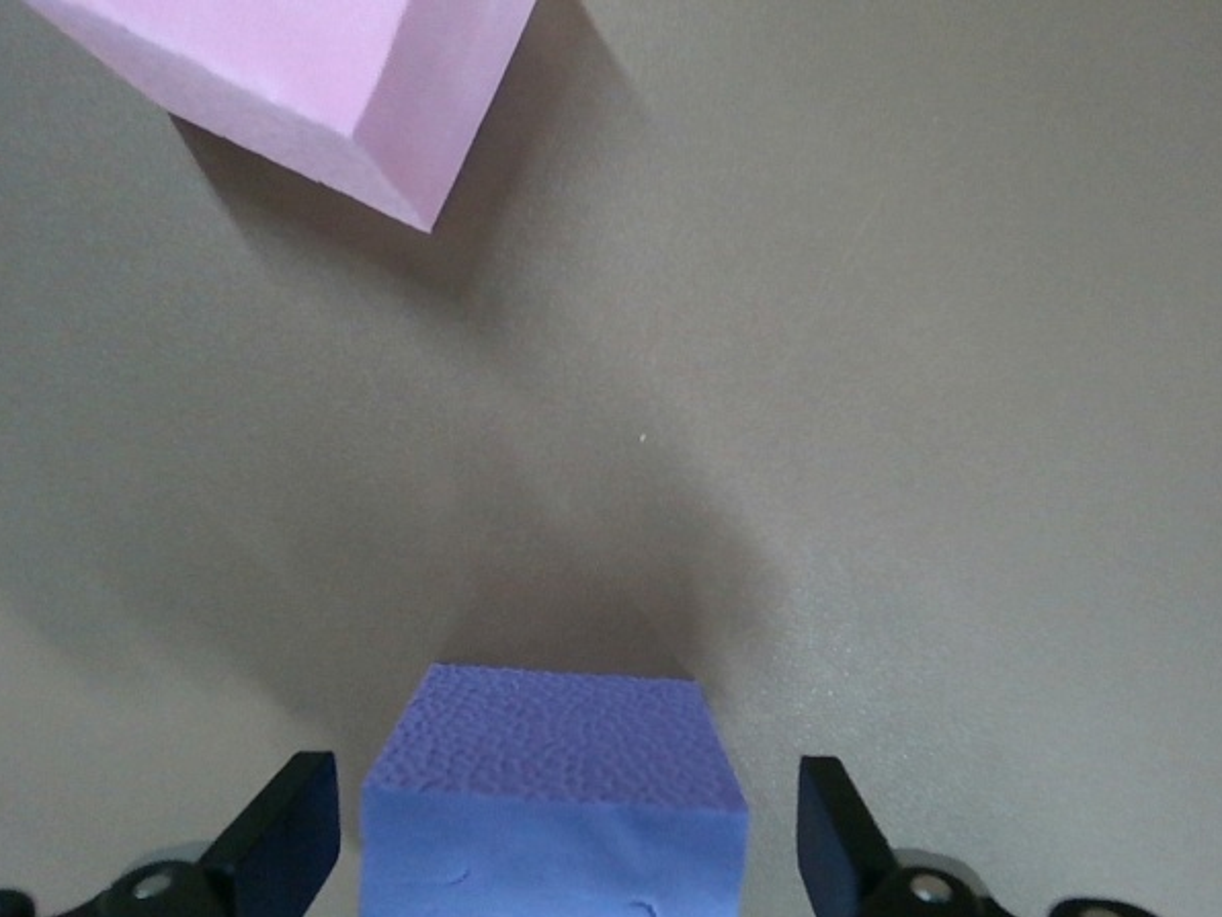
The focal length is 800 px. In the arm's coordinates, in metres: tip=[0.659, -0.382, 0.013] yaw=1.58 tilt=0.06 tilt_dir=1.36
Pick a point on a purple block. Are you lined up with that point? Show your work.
Purple block: at (554, 819)
Spot straight below the gripper: (567, 801)
Error right in the image ≈ -0.001 m
Error up in the image ≈ 0.019 m (measured parallel to the ground, though from here the point appears below the landing spot)
Image right, in the arm's axes = (cos(yaw), sin(yaw)) = (cos(1.58), sin(1.58)) = (-0.009, 1.000)
Image up, in the arm's axes = (-sin(yaw), cos(yaw)) = (-1.000, -0.009)
Move = error right × image right + error up × image up = -0.001 × (-0.009, 1.000) + 0.019 × (-1.000, -0.009) = (-0.019, -0.001) m
Goal = tip + move = (0.659, -0.382) + (-0.019, -0.001) = (0.640, -0.383) m
Length of the move = √((-0.019)² + (-0.001)²) = 0.019 m
Lined up (within 0.02 m)? 0.019 < 0.02, so yes
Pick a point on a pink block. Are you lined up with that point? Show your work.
Pink block: at (361, 93)
Spot straight below the gripper: (567, 801)
Error right in the image ≈ -0.024 m
Error up in the image ≈ 0.123 m
Image right, in the arm's axes = (cos(yaw), sin(yaw)) = (cos(1.58), sin(1.58)) = (-0.009, 1.000)
Image up, in the arm's axes = (-sin(yaw), cos(yaw)) = (-1.000, -0.009)
Move = error right × image right + error up × image up = -0.024 × (-0.009, 1.000) + 0.123 × (-1.000, -0.009) = (-0.123, -0.025) m
Goal = tip + move = (0.659, -0.382) + (-0.123, -0.025) = (0.536, -0.407) m
Length of the move = √((-0.123)² + (-0.025)²) = 0.126 m
Lined up (within 0.02 m)? 0.126 ≥ 0.02, so no
